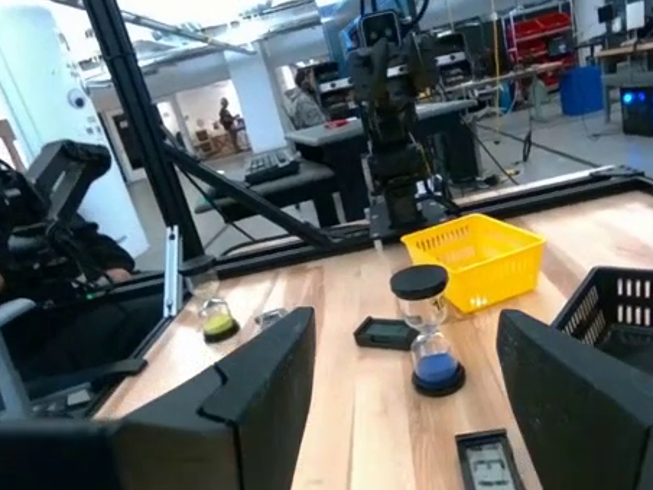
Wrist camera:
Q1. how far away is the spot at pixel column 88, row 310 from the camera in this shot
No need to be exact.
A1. 87 cm

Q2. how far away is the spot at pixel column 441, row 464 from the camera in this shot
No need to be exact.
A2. 31 cm

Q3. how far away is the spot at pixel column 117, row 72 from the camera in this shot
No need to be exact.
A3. 71 cm

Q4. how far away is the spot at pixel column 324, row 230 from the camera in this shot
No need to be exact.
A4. 84 cm

